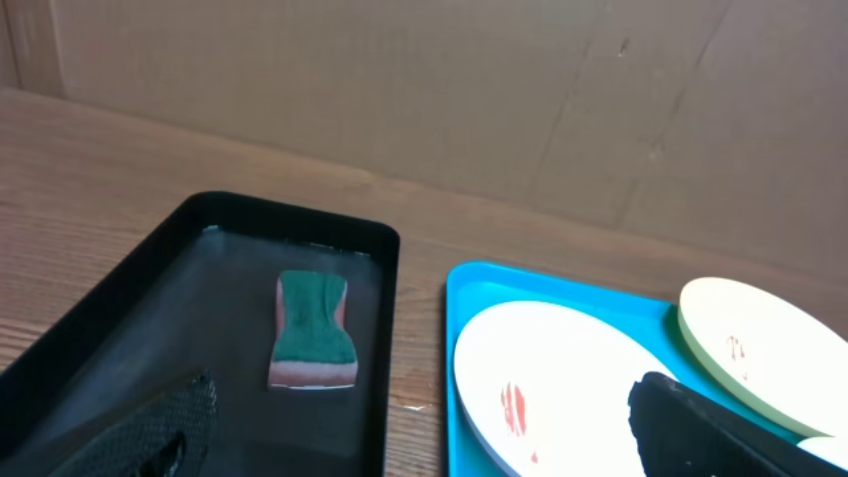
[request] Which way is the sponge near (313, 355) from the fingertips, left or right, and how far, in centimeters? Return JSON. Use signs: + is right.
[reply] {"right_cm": -7}
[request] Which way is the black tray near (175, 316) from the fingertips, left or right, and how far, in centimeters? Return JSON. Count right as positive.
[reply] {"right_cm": -18}
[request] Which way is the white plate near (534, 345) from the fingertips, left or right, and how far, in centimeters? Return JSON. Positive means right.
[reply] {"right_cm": 9}
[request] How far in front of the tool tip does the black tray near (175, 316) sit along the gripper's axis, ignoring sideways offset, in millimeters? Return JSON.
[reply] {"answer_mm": 175}
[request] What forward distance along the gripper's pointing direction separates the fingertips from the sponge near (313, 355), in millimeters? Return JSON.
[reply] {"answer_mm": 142}
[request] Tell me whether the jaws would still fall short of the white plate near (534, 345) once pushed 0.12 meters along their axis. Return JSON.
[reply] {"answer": true}
